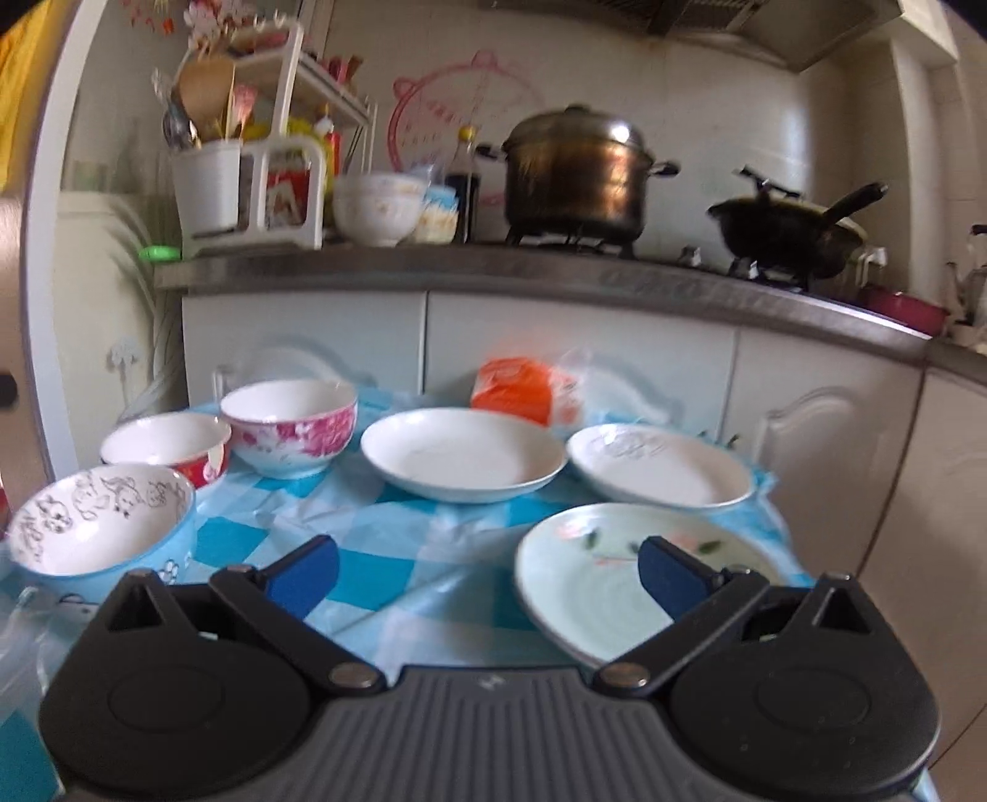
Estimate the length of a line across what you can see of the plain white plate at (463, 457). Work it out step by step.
True size ≈ 17.9 cm
Edges: (363, 455), (565, 455)
Apparent size = 565 - 363 = 202 px
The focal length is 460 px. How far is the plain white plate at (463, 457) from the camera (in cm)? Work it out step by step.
Distance from the camera = focal length × true size / apparent size = 460 × 17.9 / 202 = 40.8 cm
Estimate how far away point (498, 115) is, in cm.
92.2
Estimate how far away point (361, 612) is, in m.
0.24
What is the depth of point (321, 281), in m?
0.55
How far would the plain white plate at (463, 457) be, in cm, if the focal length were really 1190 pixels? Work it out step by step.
Distance from the camera = focal length × true size / apparent size = 1190 × 17.9 / 202 = 105.5 cm
